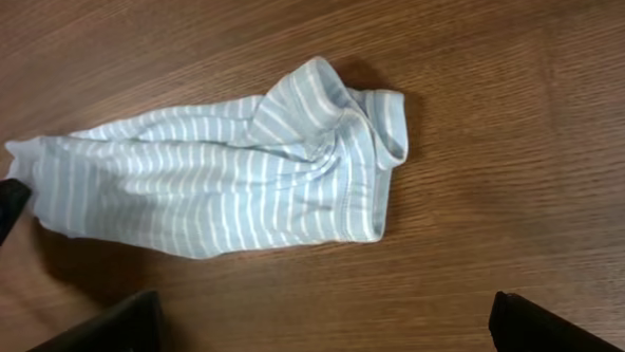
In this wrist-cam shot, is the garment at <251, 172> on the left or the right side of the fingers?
Left.
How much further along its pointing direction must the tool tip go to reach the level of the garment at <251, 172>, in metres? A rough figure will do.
0.14 m.
